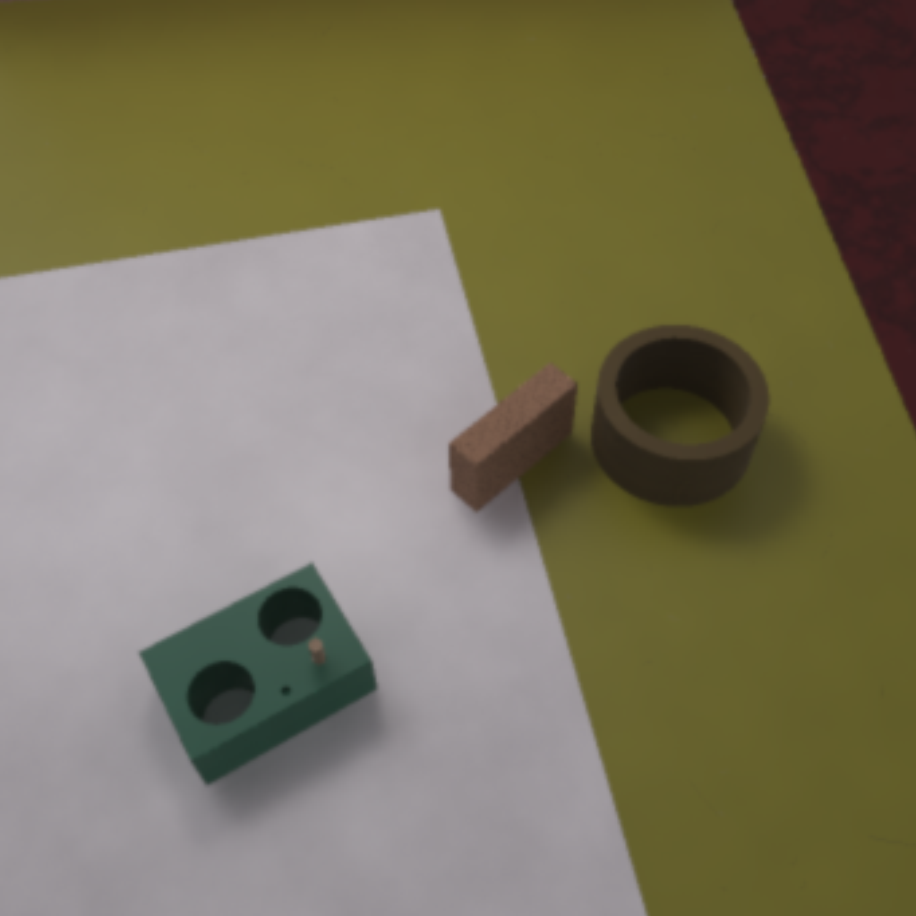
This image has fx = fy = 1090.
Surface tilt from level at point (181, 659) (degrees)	0°
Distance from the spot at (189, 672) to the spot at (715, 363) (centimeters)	34.1 centimeters
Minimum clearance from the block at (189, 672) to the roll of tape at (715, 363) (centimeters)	17.8 centimeters
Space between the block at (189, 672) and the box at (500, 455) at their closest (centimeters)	9.6 centimeters
